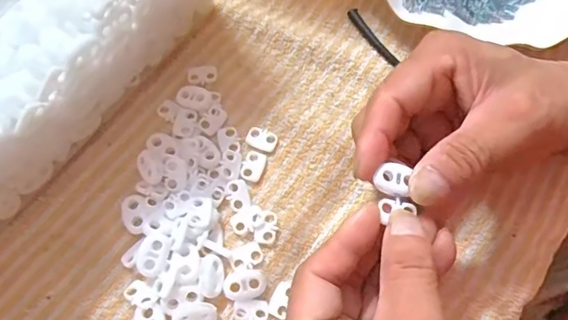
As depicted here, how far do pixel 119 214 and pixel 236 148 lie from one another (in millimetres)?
76

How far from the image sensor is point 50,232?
10.54 inches

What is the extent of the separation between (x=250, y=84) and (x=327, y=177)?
0.078 metres

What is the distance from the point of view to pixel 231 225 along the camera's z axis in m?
0.275

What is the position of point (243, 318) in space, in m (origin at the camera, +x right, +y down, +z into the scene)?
(-0.021, 0.082, 0.253)

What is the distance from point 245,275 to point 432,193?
10.7 cm

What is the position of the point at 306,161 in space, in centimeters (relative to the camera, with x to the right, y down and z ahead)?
(1.4, 0.1, 29.4)

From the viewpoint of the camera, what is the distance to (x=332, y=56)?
31.7 cm

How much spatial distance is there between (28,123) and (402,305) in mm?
178

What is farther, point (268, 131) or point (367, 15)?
point (367, 15)

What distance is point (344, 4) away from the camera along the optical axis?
34.0 centimetres

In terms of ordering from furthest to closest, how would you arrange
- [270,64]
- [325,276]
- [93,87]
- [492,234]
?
[270,64] > [492,234] > [93,87] > [325,276]

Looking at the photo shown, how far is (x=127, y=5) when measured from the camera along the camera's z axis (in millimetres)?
233

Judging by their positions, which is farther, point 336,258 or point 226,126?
point 226,126

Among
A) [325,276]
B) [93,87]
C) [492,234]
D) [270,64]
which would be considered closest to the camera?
[325,276]

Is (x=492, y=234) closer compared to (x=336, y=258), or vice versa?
(x=336, y=258)

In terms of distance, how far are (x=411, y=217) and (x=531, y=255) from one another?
0.343ft

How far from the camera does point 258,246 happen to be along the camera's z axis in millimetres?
271

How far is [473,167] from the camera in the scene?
0.717ft

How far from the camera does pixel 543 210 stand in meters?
0.278

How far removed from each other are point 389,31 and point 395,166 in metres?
0.137

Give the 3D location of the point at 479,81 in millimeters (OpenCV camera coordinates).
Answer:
(93, -38, 232)

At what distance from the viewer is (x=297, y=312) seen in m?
0.204
